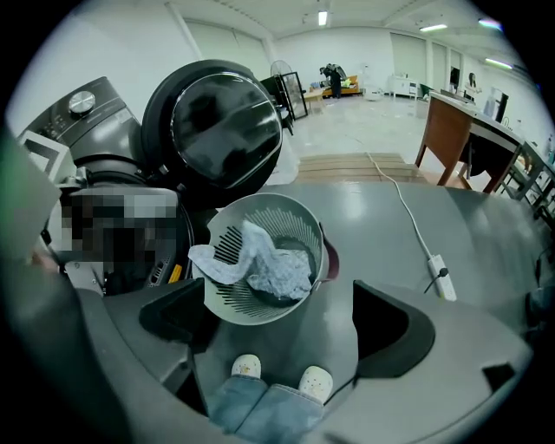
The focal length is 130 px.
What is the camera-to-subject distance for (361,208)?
1.820 ft

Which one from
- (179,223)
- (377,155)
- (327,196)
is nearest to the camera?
(179,223)

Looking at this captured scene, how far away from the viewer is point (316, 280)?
0.204 metres

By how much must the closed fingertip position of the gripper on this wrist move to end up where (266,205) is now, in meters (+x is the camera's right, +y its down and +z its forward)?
(-0.027, -0.095, 0.299)

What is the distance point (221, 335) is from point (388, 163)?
154.4 centimetres

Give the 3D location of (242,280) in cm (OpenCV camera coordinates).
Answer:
(-13.8, 24.0, 47.6)

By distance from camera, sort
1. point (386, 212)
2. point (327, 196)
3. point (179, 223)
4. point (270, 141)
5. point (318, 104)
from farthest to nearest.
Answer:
point (318, 104) → point (327, 196) → point (386, 212) → point (270, 141) → point (179, 223)

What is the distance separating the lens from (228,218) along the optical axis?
416 mm

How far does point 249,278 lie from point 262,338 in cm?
23.7

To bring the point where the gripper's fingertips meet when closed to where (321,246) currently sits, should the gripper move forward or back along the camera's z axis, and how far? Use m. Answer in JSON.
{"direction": "forward", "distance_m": 0.168}

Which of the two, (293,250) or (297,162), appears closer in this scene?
(293,250)

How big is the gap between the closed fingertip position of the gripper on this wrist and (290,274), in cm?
36.4

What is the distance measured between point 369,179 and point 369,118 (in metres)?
2.278

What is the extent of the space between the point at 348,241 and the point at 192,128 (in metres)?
0.630

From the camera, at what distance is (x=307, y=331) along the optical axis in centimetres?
36.2

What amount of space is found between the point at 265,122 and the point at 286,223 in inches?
13.47

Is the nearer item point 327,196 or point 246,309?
point 246,309

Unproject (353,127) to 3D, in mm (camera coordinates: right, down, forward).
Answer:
(1252, -1526, 1712)

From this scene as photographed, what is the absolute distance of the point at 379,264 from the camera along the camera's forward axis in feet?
1.310

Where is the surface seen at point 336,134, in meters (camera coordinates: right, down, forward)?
(0.885, -1.280, 1.678)

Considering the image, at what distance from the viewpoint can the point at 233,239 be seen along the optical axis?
0.467m

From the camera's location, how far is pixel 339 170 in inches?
36.07

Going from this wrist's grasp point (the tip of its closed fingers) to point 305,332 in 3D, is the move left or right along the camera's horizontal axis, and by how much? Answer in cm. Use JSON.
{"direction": "right", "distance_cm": 10.4}

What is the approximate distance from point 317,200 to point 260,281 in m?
0.479

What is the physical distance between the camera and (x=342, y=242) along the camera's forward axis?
1.644 ft

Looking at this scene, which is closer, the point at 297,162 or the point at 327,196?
the point at 327,196

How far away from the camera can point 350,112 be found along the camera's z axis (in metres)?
2.203
